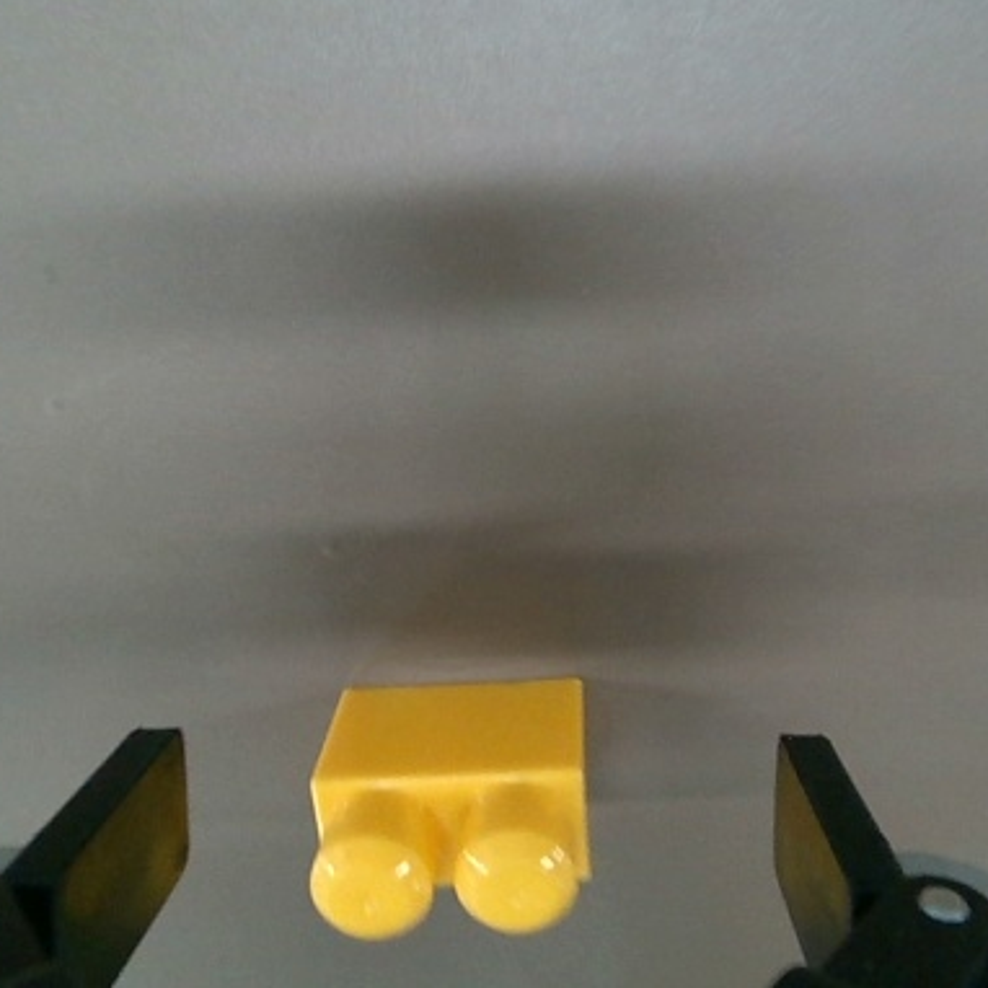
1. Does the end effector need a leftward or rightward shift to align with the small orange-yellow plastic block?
Left.
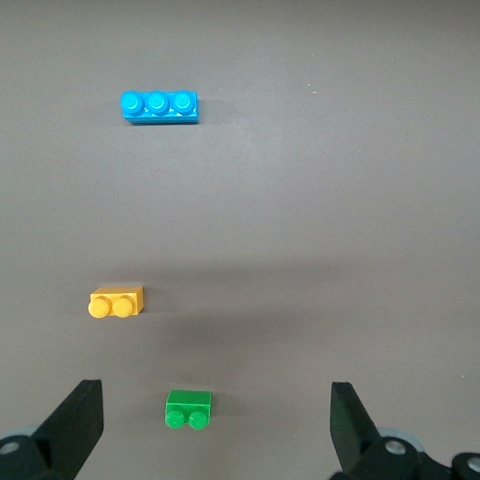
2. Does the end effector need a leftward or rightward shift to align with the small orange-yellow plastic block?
Left.
